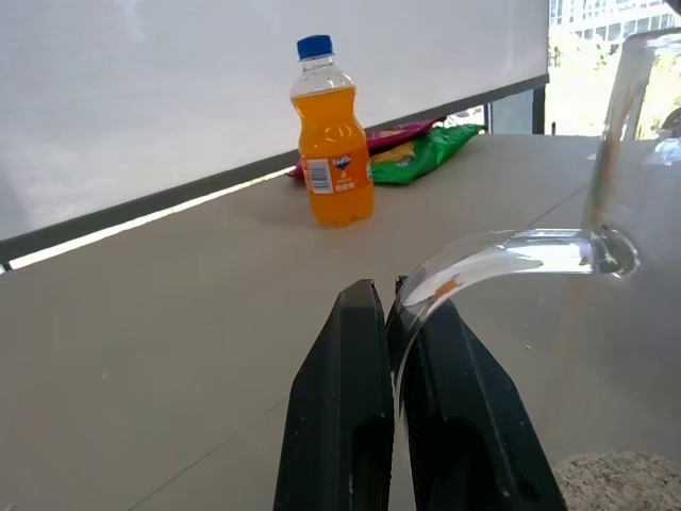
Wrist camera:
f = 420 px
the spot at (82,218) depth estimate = 60.9 centimetres
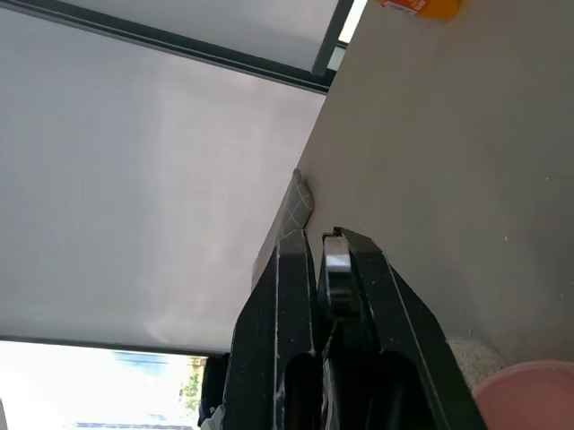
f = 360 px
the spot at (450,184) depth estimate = 28.9 centimetres
